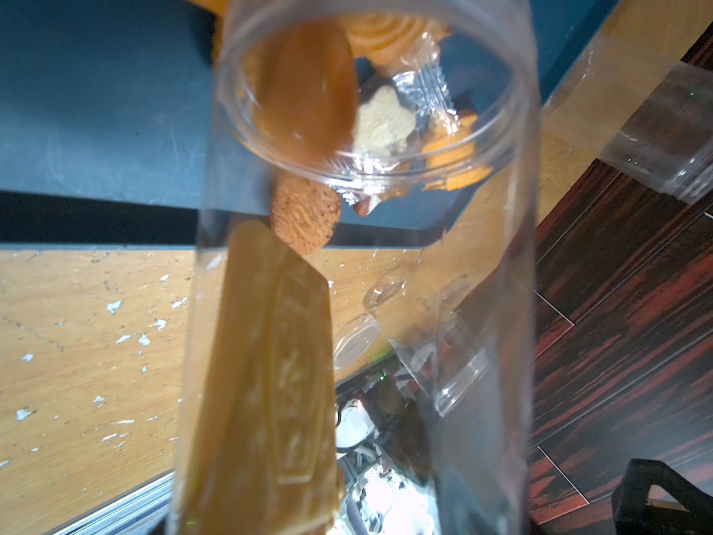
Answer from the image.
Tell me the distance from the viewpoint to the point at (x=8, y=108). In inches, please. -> 2.8
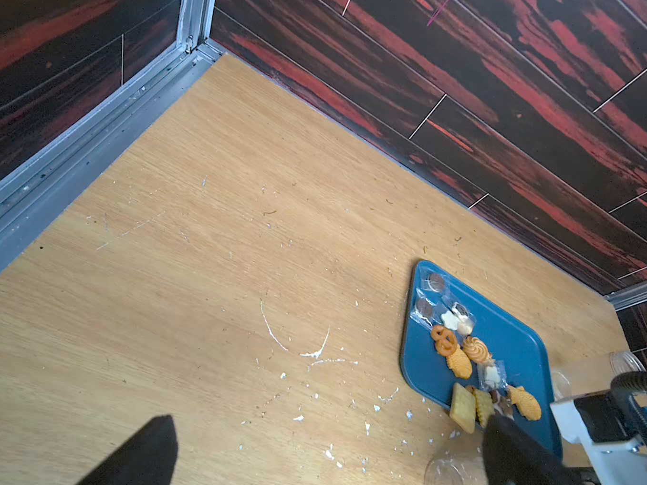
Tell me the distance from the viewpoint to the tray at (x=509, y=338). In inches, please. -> 22.5
